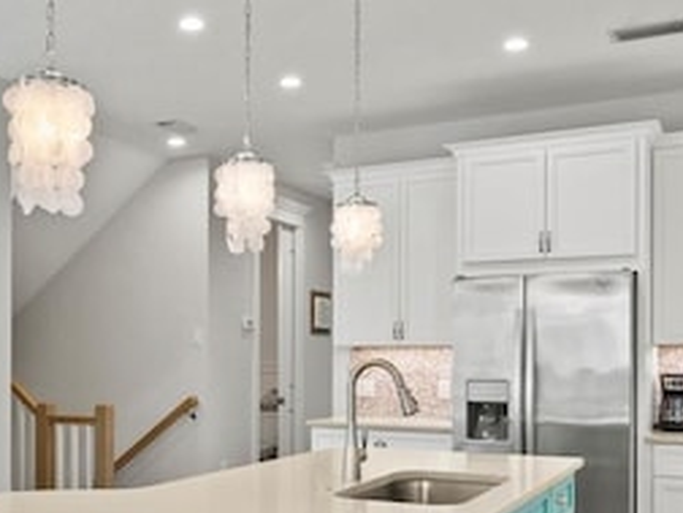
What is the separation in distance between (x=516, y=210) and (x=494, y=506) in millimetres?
2829

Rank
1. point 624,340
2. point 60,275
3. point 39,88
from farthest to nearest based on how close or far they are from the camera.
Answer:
point 60,275 > point 624,340 > point 39,88

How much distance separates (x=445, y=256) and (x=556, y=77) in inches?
45.9

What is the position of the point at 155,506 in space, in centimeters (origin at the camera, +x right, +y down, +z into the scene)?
(-48, 65, 224)

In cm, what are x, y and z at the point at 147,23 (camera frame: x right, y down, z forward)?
(-86, -101, 402)

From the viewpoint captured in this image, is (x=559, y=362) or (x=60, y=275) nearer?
(x=559, y=362)

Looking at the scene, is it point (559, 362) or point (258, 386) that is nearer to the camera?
point (559, 362)

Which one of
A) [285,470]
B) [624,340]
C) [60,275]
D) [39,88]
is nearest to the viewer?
[39,88]

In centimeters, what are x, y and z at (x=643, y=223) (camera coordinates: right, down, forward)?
(151, -15, 474)

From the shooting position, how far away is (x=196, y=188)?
6.59 metres

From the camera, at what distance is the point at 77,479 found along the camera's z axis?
5328 millimetres

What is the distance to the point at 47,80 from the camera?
227 cm

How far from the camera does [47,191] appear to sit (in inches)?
89.1

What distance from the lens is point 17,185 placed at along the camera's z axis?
227cm

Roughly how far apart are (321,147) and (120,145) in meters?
1.39

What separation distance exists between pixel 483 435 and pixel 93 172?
3192 millimetres

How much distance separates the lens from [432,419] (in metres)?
5.50

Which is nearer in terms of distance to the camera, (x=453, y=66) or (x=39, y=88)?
(x=39, y=88)

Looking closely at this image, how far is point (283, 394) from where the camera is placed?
7.69 m

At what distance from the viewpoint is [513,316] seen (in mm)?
4818

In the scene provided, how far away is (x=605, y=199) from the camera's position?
4810mm

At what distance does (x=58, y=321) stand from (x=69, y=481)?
1.94m

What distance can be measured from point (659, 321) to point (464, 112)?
167cm
